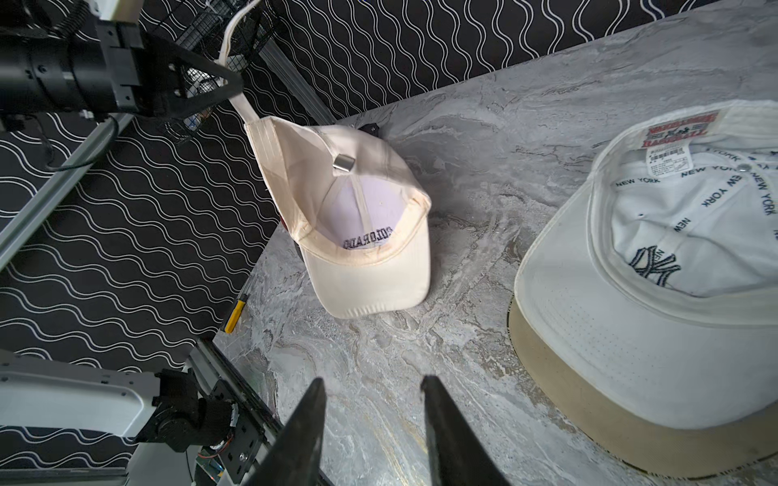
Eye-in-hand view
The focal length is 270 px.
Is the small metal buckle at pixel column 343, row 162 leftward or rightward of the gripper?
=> left
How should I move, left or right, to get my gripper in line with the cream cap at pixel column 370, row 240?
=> left
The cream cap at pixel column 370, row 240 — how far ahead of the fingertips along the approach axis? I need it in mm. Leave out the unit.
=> 288
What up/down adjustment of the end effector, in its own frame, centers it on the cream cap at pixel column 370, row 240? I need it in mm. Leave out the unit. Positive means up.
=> -91
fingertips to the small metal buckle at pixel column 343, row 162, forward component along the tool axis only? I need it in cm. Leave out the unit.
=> 29
